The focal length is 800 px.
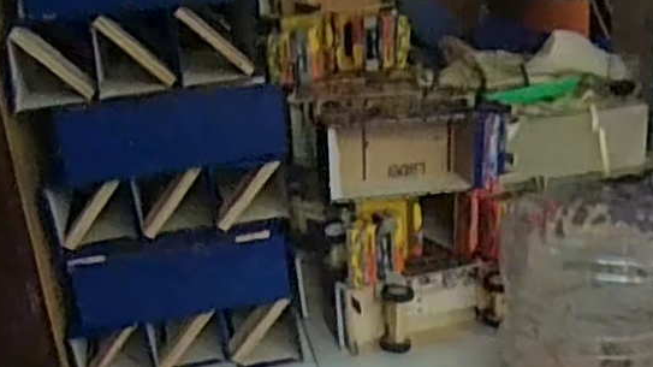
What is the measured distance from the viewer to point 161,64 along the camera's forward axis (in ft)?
3.80

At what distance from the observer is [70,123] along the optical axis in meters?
1.14

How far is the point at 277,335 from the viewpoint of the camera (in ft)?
4.43

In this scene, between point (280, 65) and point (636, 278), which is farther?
point (280, 65)

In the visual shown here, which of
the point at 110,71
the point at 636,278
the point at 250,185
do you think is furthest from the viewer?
the point at 250,185

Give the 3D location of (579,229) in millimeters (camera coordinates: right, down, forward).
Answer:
(364, 66, 1206)

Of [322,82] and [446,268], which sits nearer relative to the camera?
[446,268]

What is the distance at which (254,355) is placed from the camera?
134.4 cm

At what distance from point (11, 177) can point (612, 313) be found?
82.5 cm

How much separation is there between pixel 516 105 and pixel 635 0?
0.45m

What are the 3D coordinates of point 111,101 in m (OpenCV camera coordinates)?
(-0.314, -0.120, 1.153)

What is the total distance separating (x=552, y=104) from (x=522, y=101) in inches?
2.53

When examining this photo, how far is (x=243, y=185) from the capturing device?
125.9 centimetres

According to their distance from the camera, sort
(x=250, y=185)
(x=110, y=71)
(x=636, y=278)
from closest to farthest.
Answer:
(x=636, y=278), (x=110, y=71), (x=250, y=185)

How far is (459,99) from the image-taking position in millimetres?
1370

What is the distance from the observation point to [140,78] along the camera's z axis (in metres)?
1.16

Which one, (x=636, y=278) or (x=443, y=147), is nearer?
(x=636, y=278)

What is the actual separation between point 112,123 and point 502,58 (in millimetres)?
1065

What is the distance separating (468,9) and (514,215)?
1535 millimetres

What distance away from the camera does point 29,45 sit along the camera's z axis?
3.538ft

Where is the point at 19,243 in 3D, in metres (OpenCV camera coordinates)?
(-0.447, 0.088, 1.140)

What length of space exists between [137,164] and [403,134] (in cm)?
43.5

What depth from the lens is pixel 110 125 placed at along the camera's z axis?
1164 mm
